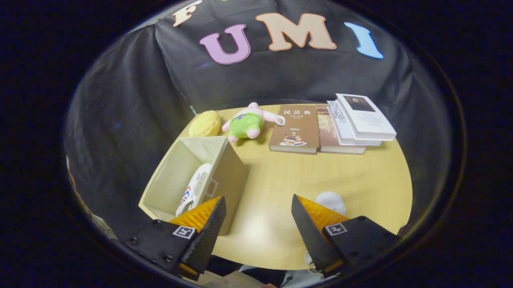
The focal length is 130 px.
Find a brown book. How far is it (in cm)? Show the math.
Location: (294, 129)
Endpoints: (274, 126), (319, 130)
Apparent size = √((319 - 274)² + (130 - 126)²) = 45 px
Physical size ≈ 16.7 cm
Distance = focal length · physical size / apparent size = 130 · 16.7 / 45 = 48.2 cm
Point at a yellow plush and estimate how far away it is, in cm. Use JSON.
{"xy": [205, 123], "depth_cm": 54.1}
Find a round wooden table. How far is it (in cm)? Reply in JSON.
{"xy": [320, 176], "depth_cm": 35.5}
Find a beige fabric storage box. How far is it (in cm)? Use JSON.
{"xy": [230, 176], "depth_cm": 32.3}
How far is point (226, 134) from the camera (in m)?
0.59
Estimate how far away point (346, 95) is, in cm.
44.9
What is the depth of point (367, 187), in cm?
27.9
